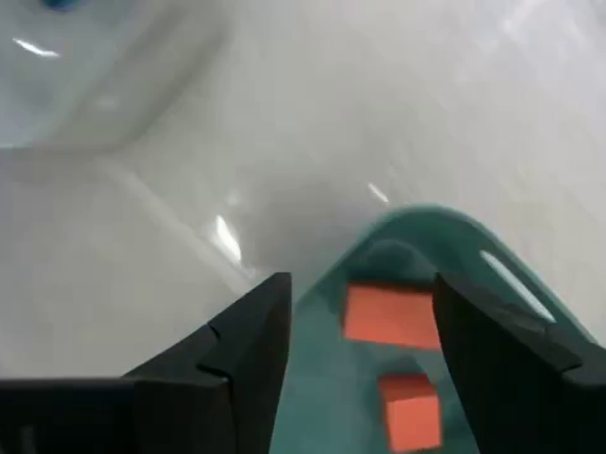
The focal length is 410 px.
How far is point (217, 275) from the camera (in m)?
0.24
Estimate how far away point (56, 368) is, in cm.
24.0
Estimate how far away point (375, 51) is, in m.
0.24
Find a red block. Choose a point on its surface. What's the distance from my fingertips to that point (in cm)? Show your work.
Where the fingertips would meet: at (372, 294), depth ≈ 10.9 cm
Red block: at (390, 314), depth ≈ 21.8 cm
Ahead = object depth - fingertip depth = 21.8 - 10.9 = 10.9 cm
Right of the fingertips ≈ 2.0 cm
Down from the fingertips ≈ 2.9 cm
Distance = sqrt(ahead^2 + right^2 + down^2) = sqrt(10.9^2 + 2.0^2 + 2.9^2) = 11.5 cm
